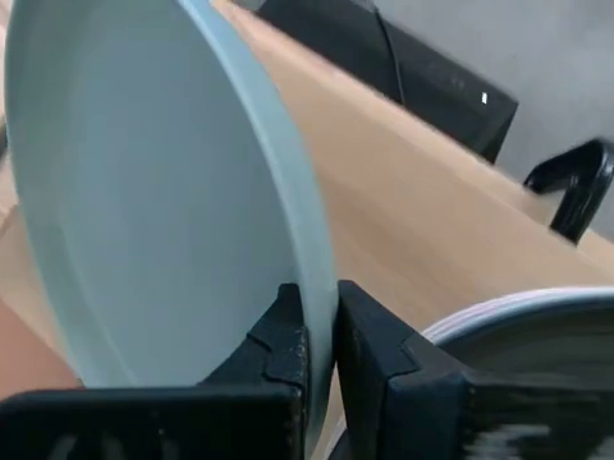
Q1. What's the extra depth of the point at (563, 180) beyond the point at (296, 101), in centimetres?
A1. Something like 11.9 centimetres.

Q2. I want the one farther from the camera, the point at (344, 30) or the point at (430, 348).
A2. The point at (344, 30) is farther.

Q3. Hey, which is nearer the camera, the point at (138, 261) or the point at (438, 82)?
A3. Looks like the point at (138, 261).

